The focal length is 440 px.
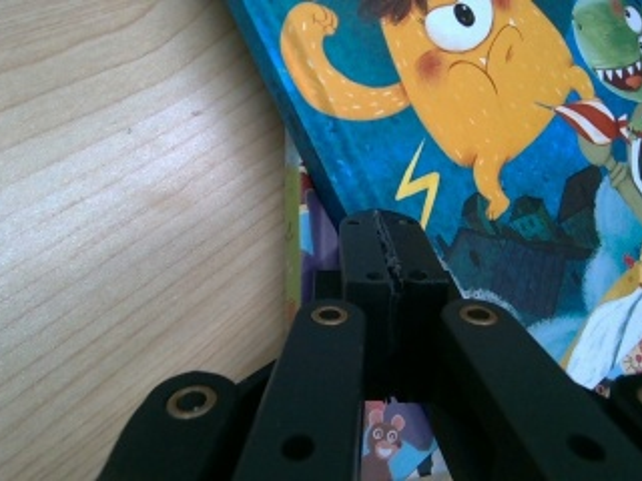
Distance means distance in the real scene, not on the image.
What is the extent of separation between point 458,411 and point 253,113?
10.5 centimetres

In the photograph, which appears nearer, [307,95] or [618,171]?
[307,95]

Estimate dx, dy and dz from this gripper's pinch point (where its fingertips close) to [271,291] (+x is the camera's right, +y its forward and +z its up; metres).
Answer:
(-0.027, 0.017, -0.013)

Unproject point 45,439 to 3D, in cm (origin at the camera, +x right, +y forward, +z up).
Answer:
(-6.3, 10.1, -4.6)

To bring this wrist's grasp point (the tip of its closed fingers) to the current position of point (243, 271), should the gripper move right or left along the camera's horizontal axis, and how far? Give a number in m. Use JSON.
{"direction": "left", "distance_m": 0.035}

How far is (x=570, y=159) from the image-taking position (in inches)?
6.13

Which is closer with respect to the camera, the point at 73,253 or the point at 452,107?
the point at 73,253

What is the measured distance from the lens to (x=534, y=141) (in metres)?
0.15

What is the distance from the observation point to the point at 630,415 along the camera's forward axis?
0.05 m

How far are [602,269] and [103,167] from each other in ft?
0.54

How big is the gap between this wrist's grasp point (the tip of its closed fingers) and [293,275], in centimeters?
2.3

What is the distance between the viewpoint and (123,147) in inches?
4.76

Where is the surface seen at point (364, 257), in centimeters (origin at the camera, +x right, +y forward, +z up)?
(0.9, 8.6, -0.3)

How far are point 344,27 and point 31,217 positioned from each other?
0.310 feet

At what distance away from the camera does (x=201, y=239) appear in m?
0.12

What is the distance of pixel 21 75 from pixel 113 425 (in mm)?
93

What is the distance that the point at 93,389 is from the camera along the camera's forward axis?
4.20 inches

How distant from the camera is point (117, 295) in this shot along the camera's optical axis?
0.371 ft

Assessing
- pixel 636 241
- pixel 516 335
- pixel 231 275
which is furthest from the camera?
pixel 636 241

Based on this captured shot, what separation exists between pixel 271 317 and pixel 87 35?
95 millimetres

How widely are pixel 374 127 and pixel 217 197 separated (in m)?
0.05

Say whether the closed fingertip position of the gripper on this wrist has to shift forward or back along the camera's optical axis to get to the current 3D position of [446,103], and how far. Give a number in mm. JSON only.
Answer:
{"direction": "forward", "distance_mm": 22}

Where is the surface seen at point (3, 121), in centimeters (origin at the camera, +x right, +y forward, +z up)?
(-8.0, 11.1, 3.0)

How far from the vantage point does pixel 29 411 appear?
0.10 metres

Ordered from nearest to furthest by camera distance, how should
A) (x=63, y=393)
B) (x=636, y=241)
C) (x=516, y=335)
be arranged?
1. (x=516, y=335)
2. (x=63, y=393)
3. (x=636, y=241)

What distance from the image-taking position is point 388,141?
118 mm

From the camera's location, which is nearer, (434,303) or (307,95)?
(434,303)
